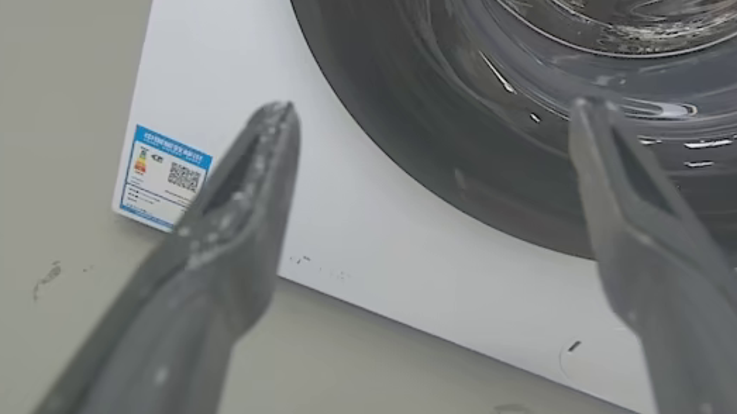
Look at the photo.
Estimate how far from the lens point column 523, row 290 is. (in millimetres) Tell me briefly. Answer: 652 mm from the camera.
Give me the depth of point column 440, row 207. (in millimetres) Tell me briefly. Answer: 603 mm from the camera.
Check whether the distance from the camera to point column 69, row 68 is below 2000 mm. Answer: Yes
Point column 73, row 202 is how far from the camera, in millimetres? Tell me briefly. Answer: Roughly 743 mm.
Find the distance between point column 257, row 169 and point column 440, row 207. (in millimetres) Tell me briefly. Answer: Roughly 517 mm in a straight line.
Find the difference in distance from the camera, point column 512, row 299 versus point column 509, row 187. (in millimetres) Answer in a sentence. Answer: It's 146 mm deeper.
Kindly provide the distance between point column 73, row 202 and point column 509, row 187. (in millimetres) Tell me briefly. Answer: roughly 458 mm
